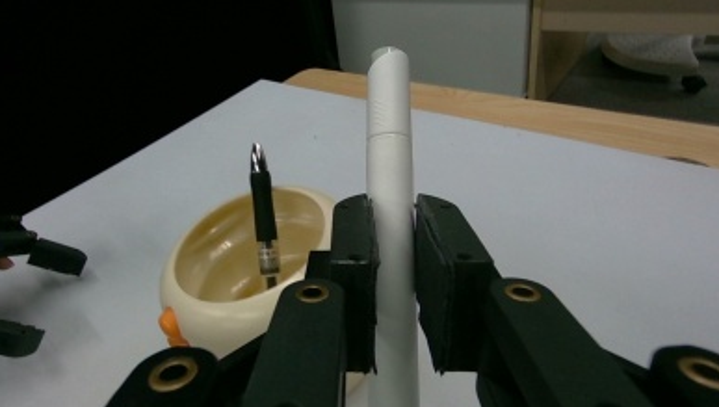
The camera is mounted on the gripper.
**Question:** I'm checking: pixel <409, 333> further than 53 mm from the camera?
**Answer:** Yes.

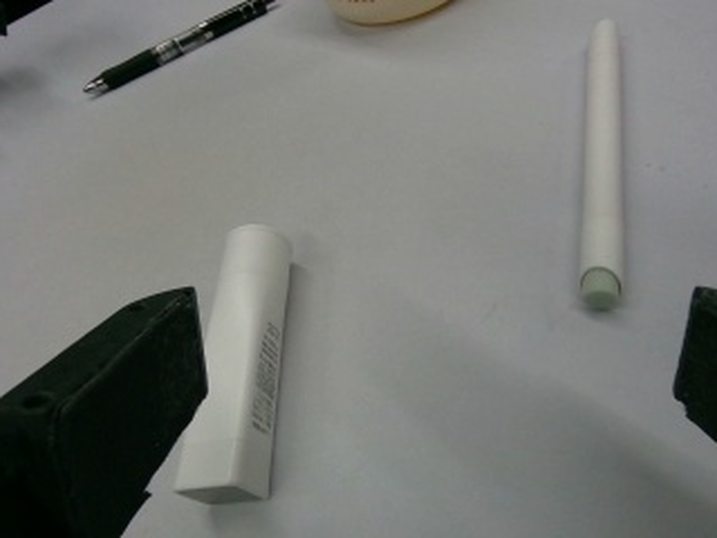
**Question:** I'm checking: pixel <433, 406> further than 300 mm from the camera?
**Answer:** No.

